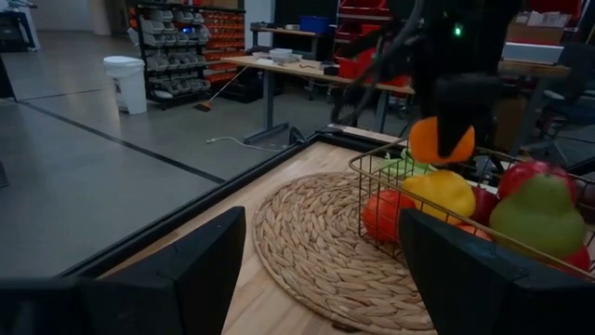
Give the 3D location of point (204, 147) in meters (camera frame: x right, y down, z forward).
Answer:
(-0.929, -0.221, 2.931)

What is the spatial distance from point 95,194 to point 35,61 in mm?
4879

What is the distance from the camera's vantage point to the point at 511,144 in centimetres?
219.2

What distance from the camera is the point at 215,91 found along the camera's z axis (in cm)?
459.7

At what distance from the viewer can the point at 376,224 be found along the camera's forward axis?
16.43 inches

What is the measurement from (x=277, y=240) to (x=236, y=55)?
4794 mm

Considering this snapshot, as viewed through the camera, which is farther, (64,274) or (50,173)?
(50,173)

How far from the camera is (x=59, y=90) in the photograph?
13.471 feet

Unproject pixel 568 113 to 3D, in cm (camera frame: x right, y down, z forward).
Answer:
(268.8, -56.1, 297.3)

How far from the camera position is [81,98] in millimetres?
4059

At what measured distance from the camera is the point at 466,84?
27.6 centimetres

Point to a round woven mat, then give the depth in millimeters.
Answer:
(307, 251), 421 millimeters

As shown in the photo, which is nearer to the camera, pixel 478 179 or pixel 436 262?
pixel 436 262

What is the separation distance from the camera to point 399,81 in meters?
2.18

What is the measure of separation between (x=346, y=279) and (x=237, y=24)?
514.5 centimetres

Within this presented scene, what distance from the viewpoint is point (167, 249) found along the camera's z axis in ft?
0.23

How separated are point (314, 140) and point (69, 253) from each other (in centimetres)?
155.9

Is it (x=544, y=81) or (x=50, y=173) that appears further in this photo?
(x=50, y=173)
